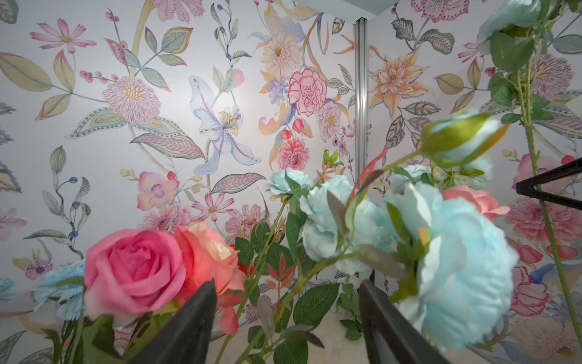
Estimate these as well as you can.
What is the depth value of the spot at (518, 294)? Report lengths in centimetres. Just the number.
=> 50.0
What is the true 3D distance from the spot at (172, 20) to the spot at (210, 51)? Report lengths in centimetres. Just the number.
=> 9.7
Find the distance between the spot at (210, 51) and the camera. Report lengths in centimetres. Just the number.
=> 53.1
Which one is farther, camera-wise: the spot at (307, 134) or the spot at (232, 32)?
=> spot at (307, 134)
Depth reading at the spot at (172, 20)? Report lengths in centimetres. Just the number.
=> 48.4
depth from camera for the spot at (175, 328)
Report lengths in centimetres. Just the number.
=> 6.7
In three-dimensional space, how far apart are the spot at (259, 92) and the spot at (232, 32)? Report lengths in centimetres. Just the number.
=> 15.9
